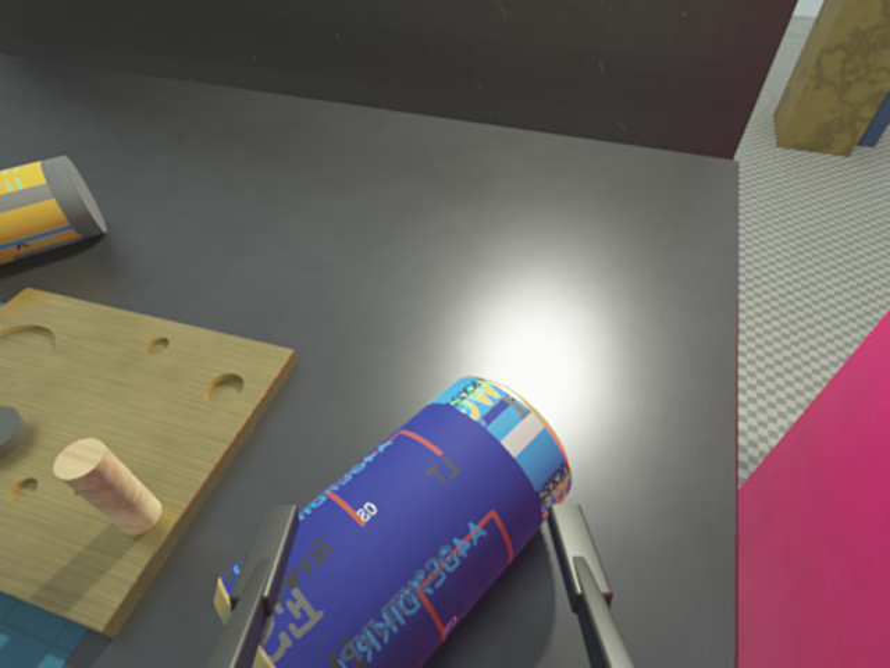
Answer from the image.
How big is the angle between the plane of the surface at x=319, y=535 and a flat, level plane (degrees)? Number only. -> 17
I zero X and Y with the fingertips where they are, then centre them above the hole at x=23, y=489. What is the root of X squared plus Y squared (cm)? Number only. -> 19
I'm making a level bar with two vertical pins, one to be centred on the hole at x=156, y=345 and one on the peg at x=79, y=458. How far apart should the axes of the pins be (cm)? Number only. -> 11
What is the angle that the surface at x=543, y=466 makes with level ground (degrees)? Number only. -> 49
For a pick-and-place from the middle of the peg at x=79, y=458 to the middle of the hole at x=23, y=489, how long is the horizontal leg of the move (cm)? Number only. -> 6
